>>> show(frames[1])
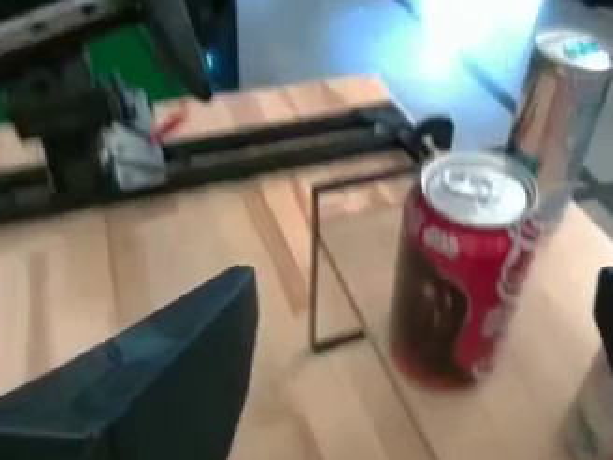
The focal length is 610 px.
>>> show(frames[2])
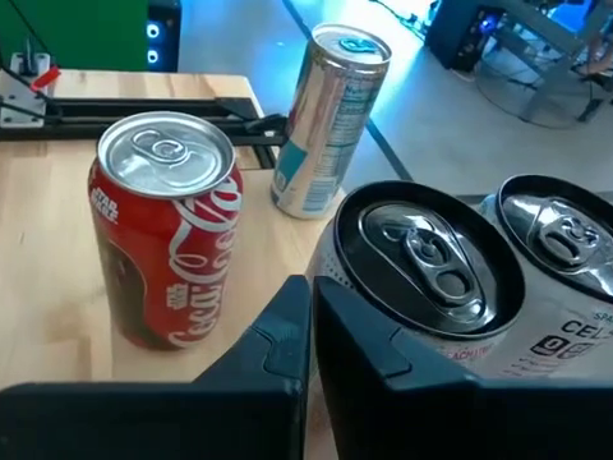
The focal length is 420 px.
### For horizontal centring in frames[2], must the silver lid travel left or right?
right

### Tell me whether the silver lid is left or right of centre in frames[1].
right

